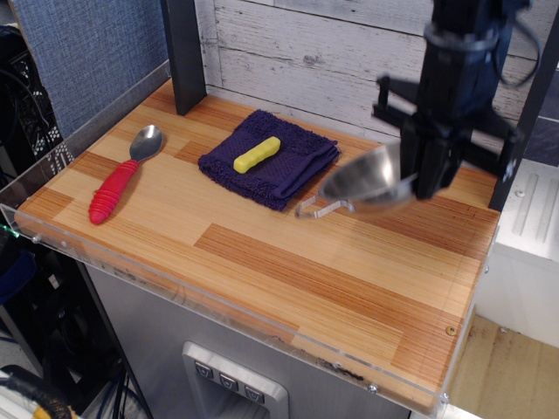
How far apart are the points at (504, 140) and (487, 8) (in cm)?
7.3
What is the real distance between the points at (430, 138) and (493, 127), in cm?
4.4
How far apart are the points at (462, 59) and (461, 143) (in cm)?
5.6
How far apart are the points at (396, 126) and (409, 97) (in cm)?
2.9
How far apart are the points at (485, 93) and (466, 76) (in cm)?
3.5
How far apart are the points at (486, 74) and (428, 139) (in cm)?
5.2
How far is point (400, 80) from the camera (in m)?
0.353
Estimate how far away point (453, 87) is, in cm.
30.5
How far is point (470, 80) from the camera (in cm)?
30.5
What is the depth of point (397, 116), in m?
0.355
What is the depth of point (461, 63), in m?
0.294
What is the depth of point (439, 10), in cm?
29.0
